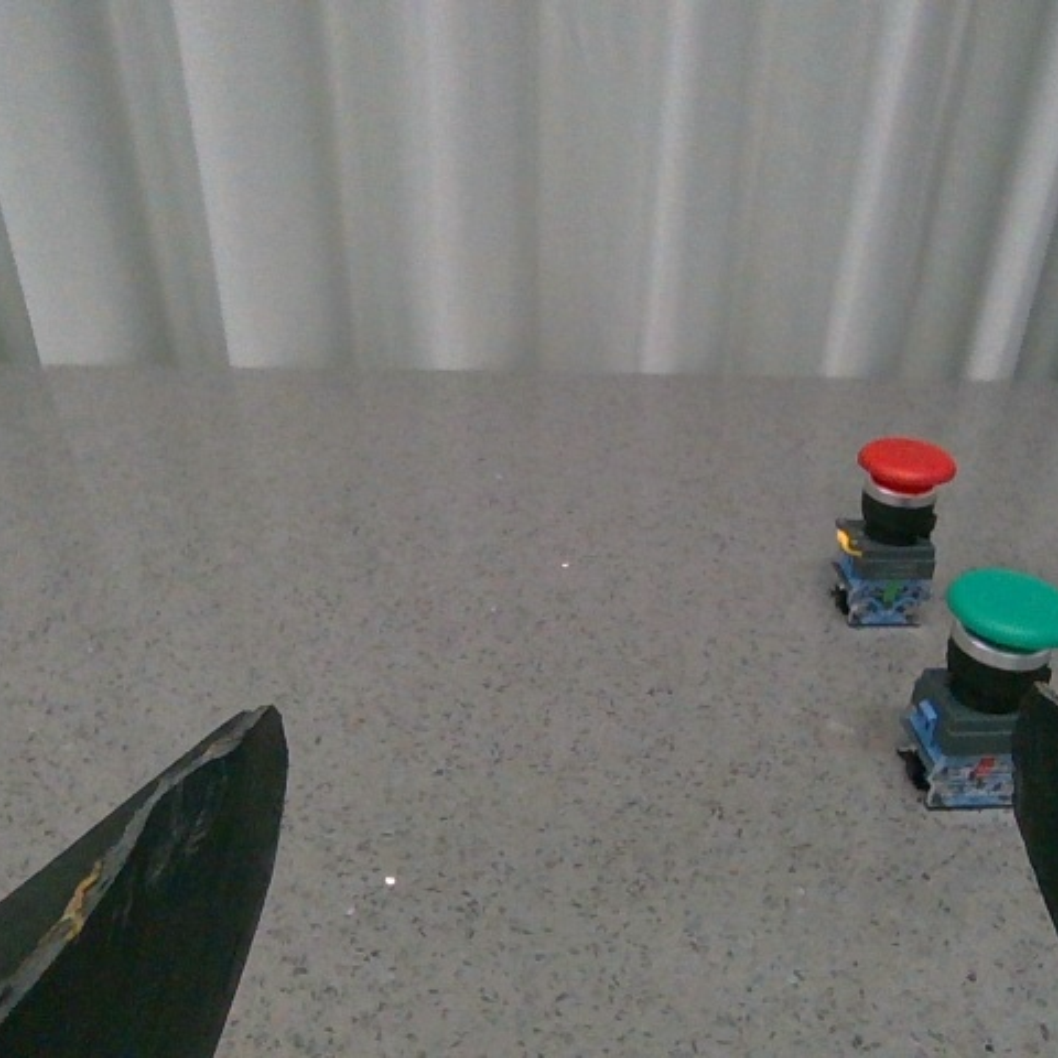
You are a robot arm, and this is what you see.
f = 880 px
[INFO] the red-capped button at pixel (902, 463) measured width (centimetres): 3.7
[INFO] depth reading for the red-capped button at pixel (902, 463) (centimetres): 35.3
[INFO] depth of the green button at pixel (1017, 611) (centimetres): 26.2
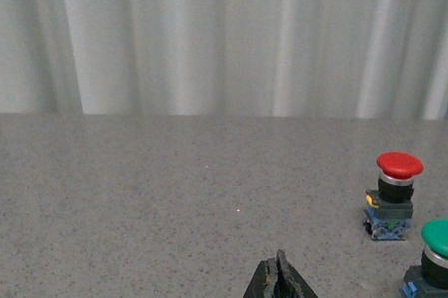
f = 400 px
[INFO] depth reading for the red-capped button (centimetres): 33.5
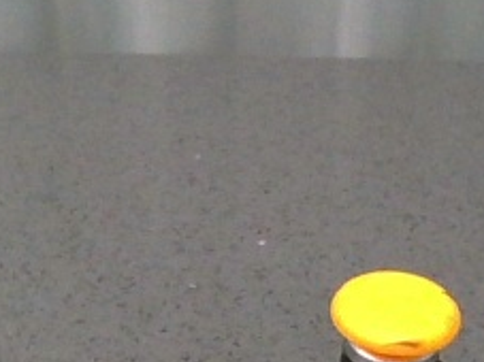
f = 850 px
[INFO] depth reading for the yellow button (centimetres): 25.2
